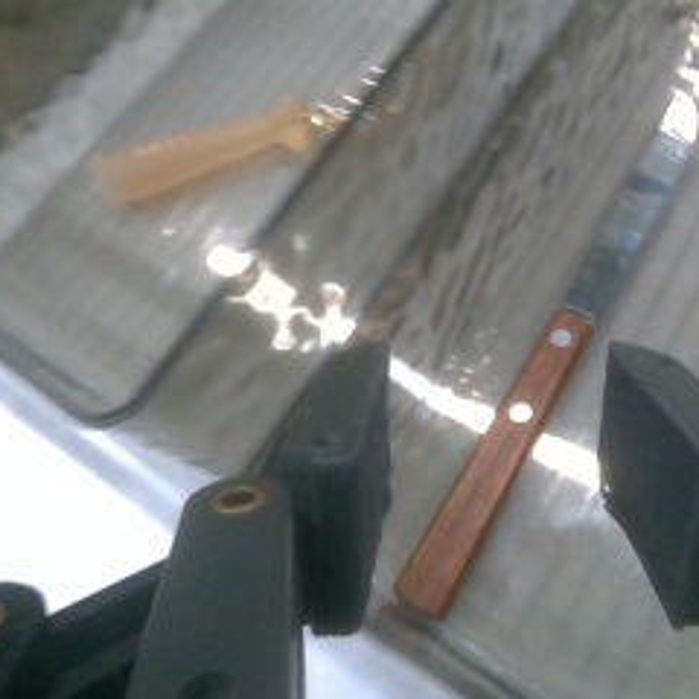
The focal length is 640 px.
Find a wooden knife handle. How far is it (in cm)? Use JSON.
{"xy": [429, 581], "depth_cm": 17.8}
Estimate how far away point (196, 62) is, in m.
0.28
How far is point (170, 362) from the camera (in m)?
0.14
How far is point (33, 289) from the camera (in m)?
0.24
